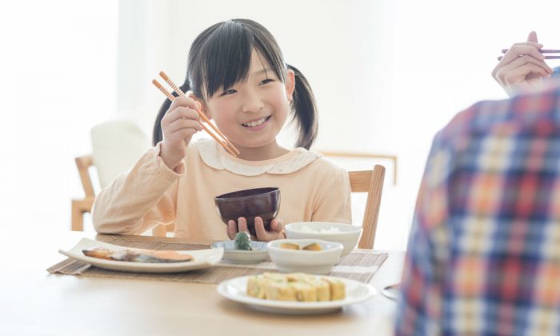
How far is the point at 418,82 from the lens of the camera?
195 inches

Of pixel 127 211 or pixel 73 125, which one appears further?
pixel 73 125

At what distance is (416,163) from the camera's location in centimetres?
495

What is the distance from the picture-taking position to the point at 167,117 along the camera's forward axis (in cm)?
148

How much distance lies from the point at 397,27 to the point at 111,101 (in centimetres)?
193

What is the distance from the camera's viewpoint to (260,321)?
885 mm

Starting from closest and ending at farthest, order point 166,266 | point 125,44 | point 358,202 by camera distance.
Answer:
point 166,266 < point 358,202 < point 125,44

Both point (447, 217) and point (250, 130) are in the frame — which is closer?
point (447, 217)

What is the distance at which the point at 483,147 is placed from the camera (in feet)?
1.55

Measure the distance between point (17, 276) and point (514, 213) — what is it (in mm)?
850

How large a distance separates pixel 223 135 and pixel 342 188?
11.7 inches

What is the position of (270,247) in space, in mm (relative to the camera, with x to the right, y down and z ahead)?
(-14, 115, 1100)

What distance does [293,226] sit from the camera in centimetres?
127

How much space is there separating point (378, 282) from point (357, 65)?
4195 mm

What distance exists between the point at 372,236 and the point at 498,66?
0.62m

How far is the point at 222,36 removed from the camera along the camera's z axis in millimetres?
1716

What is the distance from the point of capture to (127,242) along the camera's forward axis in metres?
1.43

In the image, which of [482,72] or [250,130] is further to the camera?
[482,72]

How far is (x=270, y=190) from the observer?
4.73 ft

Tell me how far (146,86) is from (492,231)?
486cm

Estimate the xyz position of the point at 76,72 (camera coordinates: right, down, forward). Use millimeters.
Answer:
(-1220, -573, 4570)

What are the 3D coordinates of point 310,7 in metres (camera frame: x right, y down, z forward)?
(0.20, -1.10, 5.21)

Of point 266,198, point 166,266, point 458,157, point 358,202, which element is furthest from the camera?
point 358,202
